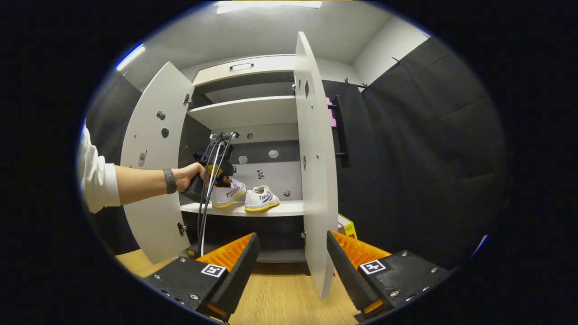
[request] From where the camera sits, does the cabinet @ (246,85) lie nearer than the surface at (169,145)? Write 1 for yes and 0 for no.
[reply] 0
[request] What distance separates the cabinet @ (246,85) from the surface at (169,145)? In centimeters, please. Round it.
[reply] 47cm
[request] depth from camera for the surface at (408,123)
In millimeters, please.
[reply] 617mm
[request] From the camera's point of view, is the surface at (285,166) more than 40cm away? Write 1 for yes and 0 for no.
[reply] 1
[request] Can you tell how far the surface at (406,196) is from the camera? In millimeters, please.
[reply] 636mm
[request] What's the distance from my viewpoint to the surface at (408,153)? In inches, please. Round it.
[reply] 25in
